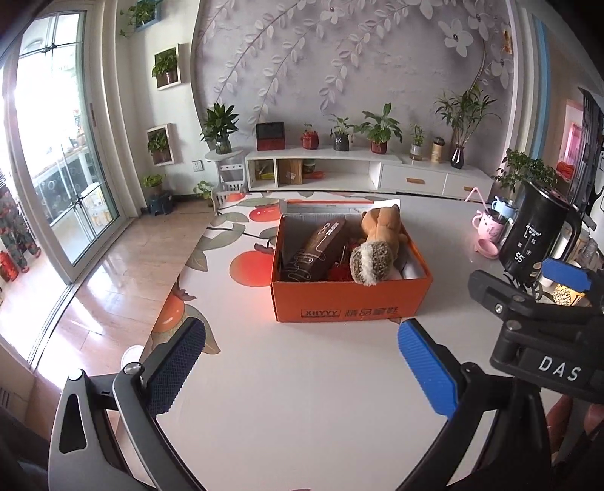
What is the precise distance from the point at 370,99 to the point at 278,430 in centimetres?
180.3

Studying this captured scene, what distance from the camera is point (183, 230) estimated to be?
60.01 inches

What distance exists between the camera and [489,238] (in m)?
0.499

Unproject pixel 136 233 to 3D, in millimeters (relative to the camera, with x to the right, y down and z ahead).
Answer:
(-1320, -121, 1533)

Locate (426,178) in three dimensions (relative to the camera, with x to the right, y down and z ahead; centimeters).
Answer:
(91.2, -50.0, 141.2)

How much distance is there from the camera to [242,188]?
1615 mm

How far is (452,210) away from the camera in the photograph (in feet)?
2.162

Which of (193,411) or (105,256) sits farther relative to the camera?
(105,256)

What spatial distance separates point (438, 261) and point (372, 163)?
4.229 ft

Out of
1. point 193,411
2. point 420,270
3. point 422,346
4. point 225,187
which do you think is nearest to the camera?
point 422,346

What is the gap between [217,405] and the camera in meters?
0.254

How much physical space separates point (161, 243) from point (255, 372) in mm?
1458

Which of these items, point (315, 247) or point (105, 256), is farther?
point (105, 256)

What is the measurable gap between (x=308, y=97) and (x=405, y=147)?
2.709 feet

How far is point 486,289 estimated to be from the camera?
0.103 m

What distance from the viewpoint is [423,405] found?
235mm

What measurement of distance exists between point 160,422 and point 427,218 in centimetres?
78.8

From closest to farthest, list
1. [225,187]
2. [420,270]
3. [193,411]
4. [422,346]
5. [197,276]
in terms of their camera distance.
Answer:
[422,346] → [193,411] → [420,270] → [197,276] → [225,187]

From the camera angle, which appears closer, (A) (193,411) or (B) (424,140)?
(A) (193,411)

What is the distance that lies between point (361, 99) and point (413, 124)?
44.8 centimetres

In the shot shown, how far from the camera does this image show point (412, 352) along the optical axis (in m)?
0.089

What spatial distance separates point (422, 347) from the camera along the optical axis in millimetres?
81

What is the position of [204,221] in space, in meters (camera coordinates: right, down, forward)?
(-0.698, -0.206, 1.607)
